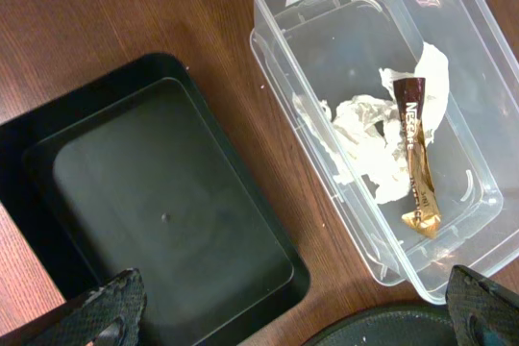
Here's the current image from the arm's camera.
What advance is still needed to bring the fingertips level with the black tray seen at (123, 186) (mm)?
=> 201 mm
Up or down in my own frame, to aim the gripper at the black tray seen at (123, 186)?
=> Down
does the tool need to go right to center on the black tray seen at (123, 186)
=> No
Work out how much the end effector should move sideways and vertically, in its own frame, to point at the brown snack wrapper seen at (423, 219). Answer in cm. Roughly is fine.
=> 14 cm right and 12 cm down
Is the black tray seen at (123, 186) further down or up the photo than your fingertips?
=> Up
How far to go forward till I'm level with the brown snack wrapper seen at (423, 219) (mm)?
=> 212 mm
